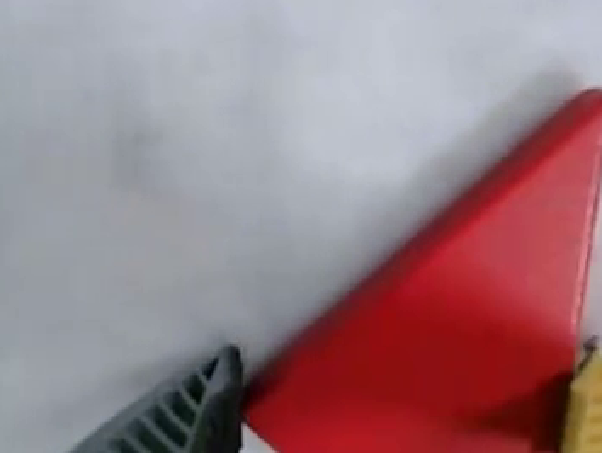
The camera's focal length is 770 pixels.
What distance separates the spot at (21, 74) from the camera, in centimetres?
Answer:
approximately 10.6 cm
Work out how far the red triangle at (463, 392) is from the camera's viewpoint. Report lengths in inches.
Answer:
approximately 4.5 in
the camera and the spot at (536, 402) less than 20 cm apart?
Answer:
yes
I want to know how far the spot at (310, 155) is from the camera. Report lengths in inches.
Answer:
approximately 4.3 in
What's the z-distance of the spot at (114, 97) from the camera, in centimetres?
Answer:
approximately 10.7 cm
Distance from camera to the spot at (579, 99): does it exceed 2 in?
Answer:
yes
